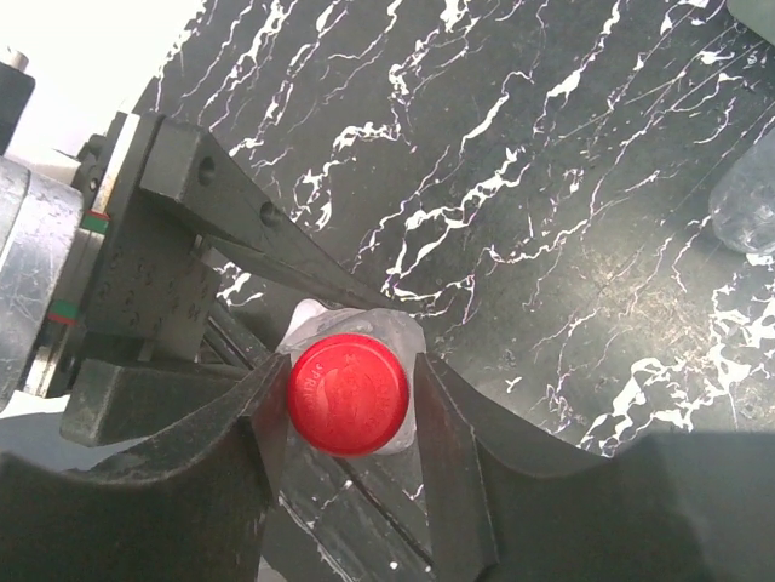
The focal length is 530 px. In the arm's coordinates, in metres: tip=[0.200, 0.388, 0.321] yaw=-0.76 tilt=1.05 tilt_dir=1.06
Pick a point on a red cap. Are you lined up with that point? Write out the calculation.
Red cap: pixel (349, 384)
Spot straight below the gripper: (352, 363)
Offset right in the picture: about 0.006 m
Offset up in the picture: about -0.006 m
Picture right, in the arm's axes = (cos(yaw), sin(yaw)) = (cos(-0.76), sin(-0.76)) = (0.725, -0.689)
Picture up, in the arm's axes = (-sin(yaw), cos(yaw)) = (0.689, 0.725)
Move = offset right * picture right + offset up * picture up = 0.006 * (0.725, -0.689) + (-0.006) * (0.689, 0.725) = (0.000, -0.008) m
New position = tip + move = (0.200, 0.388) + (0.000, -0.008) = (0.200, 0.380) m
Length of the move = sqrt(0.000^2 + (-0.008)^2) = 0.008 m
Lined up (within 0.02 m)? 0.008 < 0.02, so yes
